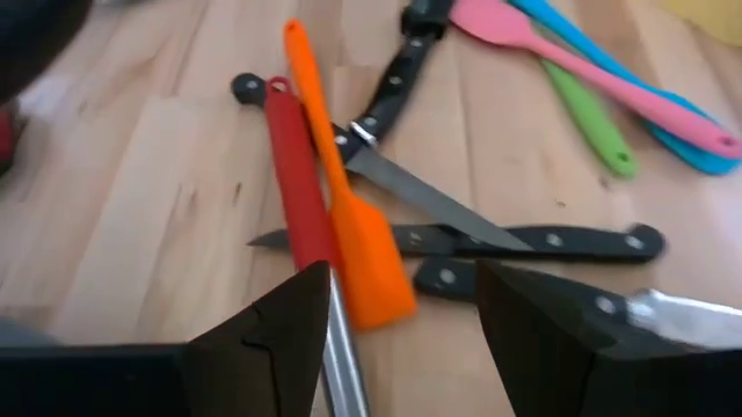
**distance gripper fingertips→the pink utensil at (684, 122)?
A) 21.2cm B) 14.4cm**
A

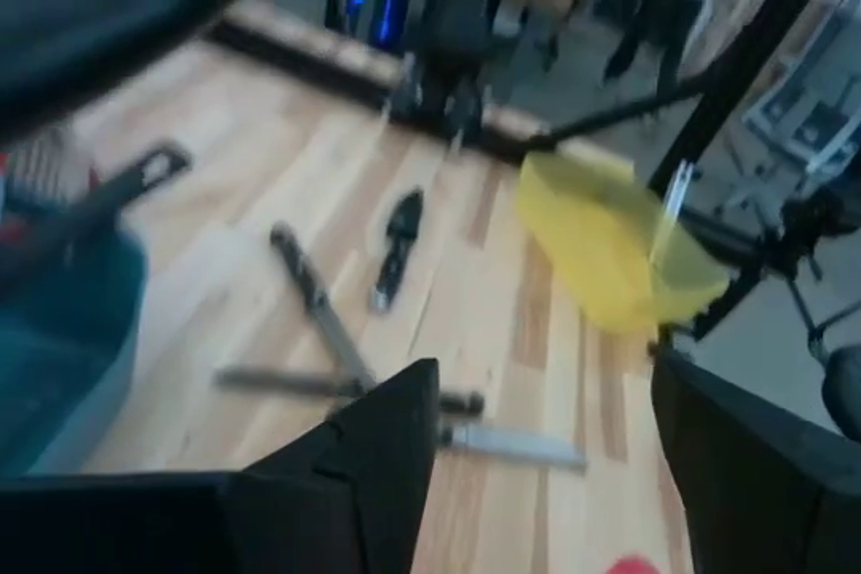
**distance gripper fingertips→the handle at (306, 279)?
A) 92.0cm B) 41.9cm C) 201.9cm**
B

